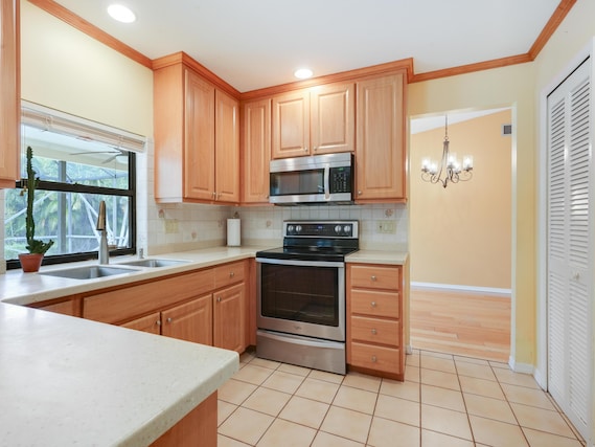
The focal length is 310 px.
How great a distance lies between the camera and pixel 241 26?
195 cm

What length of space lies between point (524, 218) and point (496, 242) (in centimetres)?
258

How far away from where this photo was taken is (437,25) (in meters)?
1.98

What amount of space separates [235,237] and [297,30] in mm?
1860

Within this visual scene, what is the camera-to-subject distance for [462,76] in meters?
2.55

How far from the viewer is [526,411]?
1.90 m

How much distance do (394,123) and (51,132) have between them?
7.59ft

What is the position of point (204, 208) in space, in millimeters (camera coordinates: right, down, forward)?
(-893, -140, 2948)

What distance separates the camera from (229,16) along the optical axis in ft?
6.04

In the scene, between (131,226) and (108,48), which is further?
(131,226)

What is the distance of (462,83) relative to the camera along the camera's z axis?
8.38 ft

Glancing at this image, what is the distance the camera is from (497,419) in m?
1.82

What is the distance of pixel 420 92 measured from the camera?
266cm

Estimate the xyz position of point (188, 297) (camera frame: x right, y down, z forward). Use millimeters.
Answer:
(-686, 466, 1935)

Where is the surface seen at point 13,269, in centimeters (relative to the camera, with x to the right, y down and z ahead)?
(-159, 26, 167)

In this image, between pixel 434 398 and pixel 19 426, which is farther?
pixel 434 398

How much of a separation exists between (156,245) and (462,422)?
2315 millimetres

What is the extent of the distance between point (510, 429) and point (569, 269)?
3.04 ft

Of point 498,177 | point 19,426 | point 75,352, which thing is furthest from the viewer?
point 498,177

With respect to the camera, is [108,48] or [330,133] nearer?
[108,48]

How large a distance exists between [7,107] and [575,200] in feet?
9.01

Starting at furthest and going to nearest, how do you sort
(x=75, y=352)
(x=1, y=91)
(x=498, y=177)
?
(x=498, y=177) → (x=1, y=91) → (x=75, y=352)

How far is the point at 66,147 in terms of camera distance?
2.01 m
